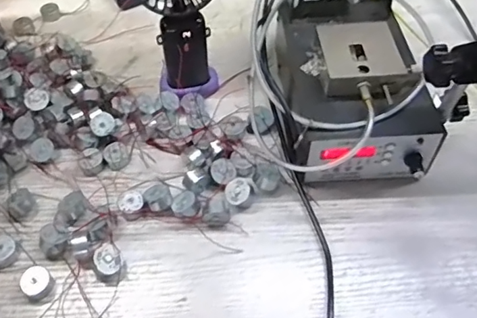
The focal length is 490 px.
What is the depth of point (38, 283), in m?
0.390
